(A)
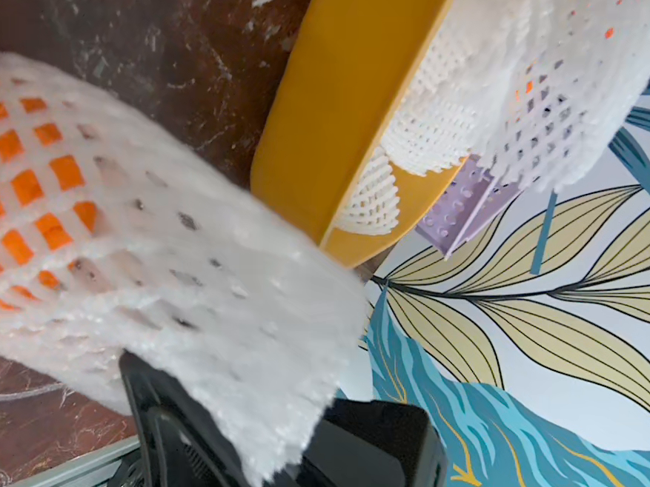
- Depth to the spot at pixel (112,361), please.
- Depth: 0.106 metres.
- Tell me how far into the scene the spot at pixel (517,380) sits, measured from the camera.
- About 0.699 metres.
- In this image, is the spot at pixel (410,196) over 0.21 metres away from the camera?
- yes
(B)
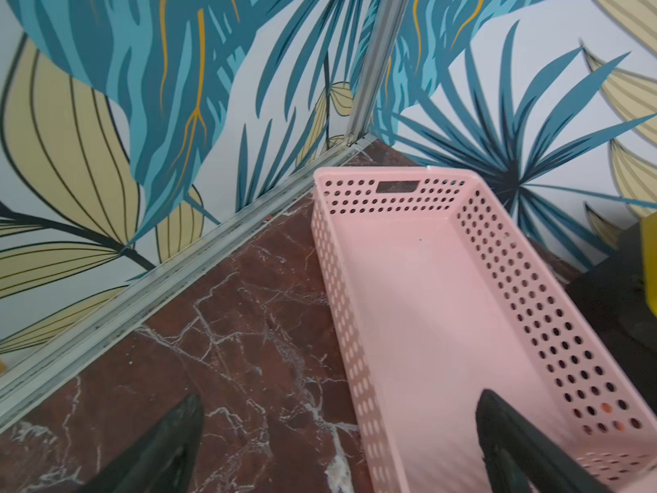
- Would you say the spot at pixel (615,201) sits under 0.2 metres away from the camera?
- no
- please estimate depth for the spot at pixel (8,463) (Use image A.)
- The depth is 0.262 metres.
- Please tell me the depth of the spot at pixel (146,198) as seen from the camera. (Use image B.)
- Estimated at 0.290 metres.
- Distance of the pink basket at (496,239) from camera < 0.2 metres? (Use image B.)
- no
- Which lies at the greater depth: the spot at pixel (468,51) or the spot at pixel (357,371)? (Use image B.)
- That would be the spot at pixel (468,51).
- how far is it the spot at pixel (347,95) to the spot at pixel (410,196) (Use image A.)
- ~0.154 metres
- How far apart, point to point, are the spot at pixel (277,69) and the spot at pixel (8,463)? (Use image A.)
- It's about 0.267 metres.
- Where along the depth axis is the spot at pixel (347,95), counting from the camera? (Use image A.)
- Roughly 0.228 metres from the viewpoint.
